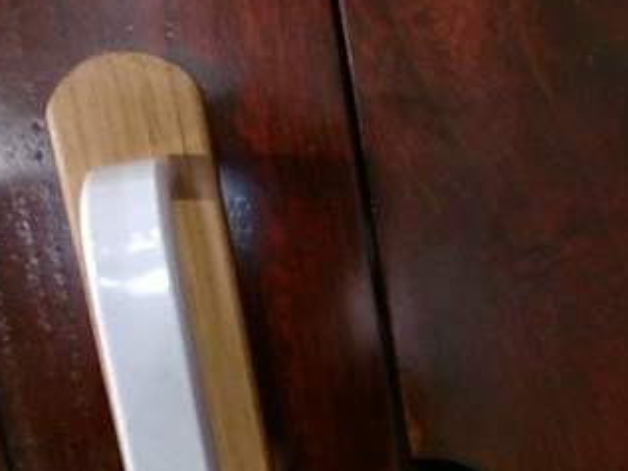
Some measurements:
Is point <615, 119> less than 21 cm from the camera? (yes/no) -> Yes.
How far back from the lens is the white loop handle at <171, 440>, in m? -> 0.119 m.
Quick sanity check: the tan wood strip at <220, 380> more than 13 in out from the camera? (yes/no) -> No.
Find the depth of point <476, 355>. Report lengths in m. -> 0.154 m.
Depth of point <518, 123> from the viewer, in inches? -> 5.9 in.
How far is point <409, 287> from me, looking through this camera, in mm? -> 151 mm.
